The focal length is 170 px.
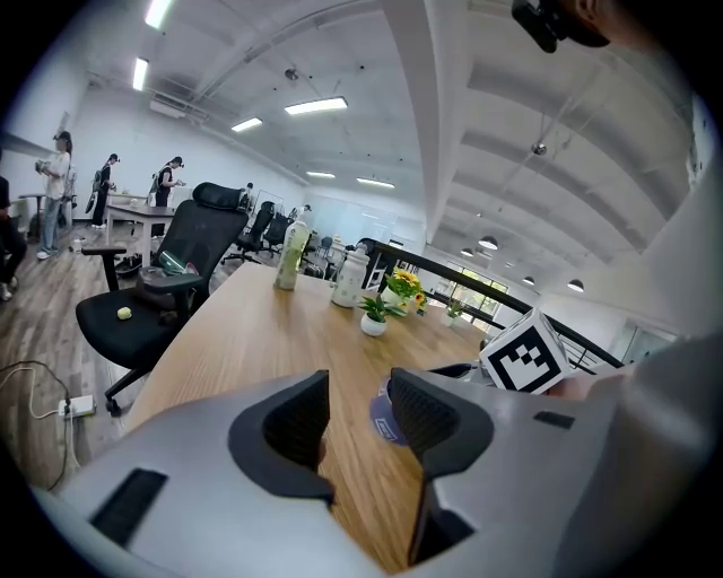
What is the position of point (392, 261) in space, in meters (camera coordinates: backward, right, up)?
(-1.371, 0.253, 0.227)

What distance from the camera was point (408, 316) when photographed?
641 millimetres

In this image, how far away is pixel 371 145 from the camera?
3.366 m

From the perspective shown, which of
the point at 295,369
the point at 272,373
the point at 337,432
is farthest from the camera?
the point at 295,369

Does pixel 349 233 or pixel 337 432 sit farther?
pixel 349 233

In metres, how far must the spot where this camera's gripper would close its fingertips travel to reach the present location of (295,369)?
0.165

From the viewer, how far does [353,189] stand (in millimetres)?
5397

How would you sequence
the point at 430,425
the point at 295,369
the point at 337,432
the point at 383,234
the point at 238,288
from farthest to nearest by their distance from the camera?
the point at 383,234 > the point at 238,288 > the point at 295,369 > the point at 337,432 > the point at 430,425

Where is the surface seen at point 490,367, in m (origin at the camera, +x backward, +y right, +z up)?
(-0.128, 0.120, -0.073)

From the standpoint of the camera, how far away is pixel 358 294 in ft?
1.702

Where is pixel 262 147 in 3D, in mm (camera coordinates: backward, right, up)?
(-3665, -2846, 4093)

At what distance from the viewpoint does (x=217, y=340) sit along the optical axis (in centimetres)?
20.3

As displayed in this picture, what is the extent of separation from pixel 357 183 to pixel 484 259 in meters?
4.983

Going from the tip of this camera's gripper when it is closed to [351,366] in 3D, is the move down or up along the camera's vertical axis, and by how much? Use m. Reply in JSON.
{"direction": "down", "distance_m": 0.079}

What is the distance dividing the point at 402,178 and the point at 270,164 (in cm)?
404.5

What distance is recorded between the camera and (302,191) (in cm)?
547.0

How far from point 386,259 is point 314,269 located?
6.462 feet

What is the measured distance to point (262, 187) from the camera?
4.286 metres

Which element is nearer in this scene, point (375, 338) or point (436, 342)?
point (375, 338)

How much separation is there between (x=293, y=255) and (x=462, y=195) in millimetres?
5290

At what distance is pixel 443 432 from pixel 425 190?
2.999 metres

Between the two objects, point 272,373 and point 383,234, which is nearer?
point 272,373

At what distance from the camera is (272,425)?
0.056 meters

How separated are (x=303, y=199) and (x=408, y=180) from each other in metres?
3.675

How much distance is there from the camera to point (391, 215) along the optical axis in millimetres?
5069

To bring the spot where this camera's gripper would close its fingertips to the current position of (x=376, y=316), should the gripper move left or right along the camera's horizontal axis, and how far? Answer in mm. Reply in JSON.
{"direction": "right", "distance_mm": 27}

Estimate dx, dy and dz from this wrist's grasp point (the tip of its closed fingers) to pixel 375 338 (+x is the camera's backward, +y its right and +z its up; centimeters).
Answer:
(-28.9, 2.6, -6.5)
